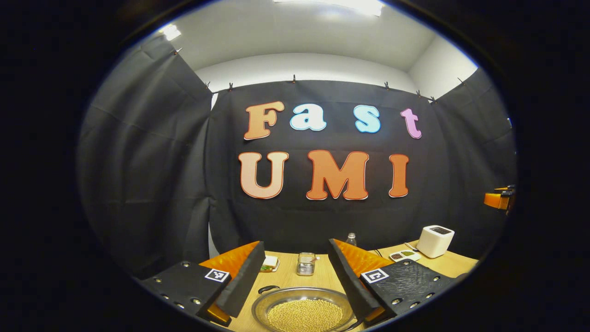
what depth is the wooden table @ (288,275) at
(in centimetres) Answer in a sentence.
The wooden table @ (288,275) appears at a camera distance of 48.8cm.
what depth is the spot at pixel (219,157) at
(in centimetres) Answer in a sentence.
The spot at pixel (219,157) appears at a camera distance of 94.5cm.
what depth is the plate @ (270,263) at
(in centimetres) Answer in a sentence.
The plate @ (270,263) appears at a camera distance of 53.3cm.
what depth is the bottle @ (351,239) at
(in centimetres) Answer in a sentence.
The bottle @ (351,239) appears at a camera distance of 53.3cm.
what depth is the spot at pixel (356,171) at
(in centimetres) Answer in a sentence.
The spot at pixel (356,171) appears at a camera distance of 81.4cm.
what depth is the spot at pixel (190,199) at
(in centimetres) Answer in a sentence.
The spot at pixel (190,199) appears at a camera distance of 72.2cm.
